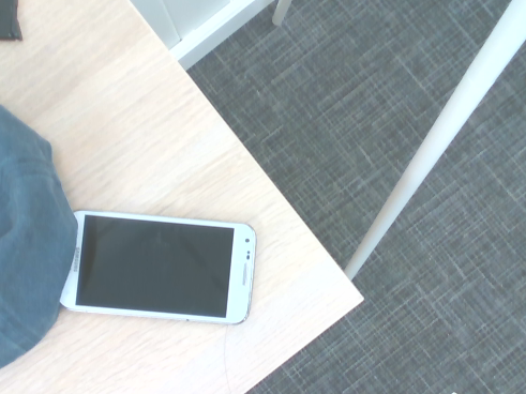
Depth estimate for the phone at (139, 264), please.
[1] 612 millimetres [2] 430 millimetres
2
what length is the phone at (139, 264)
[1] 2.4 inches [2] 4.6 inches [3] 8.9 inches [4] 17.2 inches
2
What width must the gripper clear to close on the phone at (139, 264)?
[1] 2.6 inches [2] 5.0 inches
1
